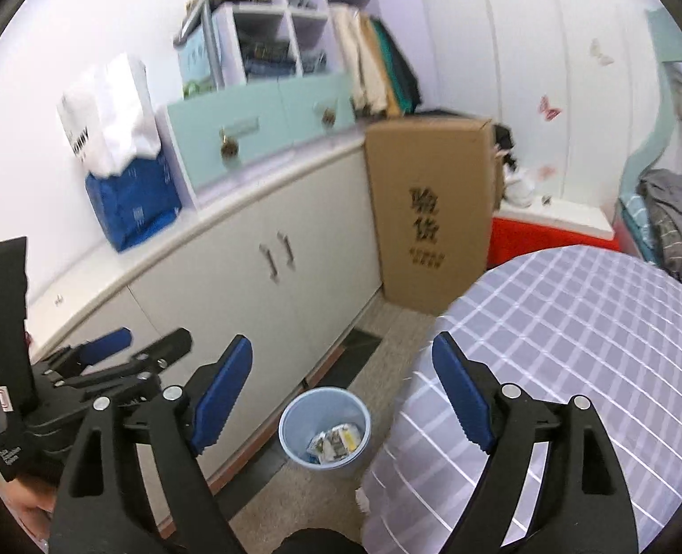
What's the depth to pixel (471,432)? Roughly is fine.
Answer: About 0.07 meters.
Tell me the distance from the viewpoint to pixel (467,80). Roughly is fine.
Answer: About 1.05 meters.
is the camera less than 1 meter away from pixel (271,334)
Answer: Yes.
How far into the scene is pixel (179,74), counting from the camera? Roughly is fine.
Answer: About 0.69 meters.
